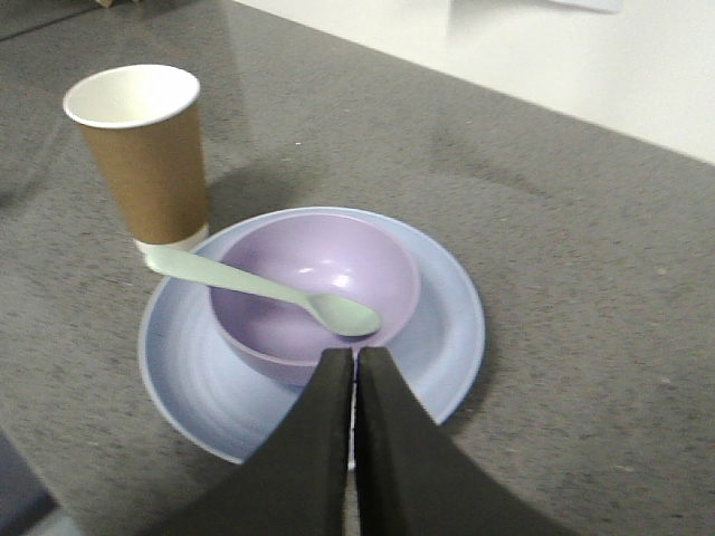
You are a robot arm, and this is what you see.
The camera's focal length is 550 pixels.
The spot at (89, 99) is it farther from camera than the spot at (639, 73)?
A. Yes
B. No
-> B
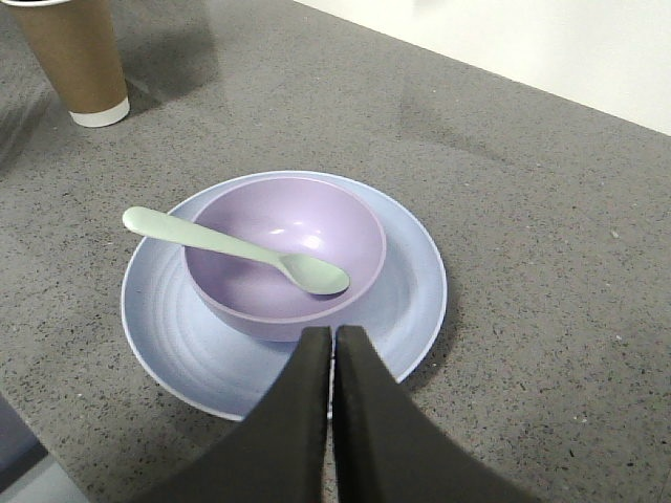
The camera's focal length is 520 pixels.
The spot at (272, 356) is it farther from camera than the spot at (316, 205)?
A. Yes
B. No
-> B
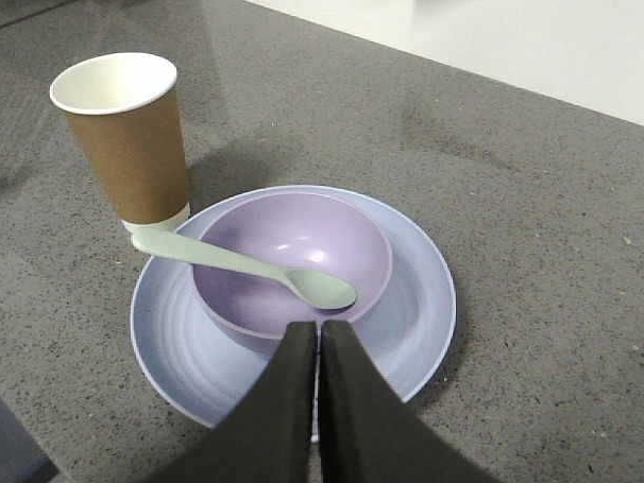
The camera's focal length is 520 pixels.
The spot at (617, 414) is it farther from camera than the spot at (325, 468)?
A. Yes
B. No
-> A
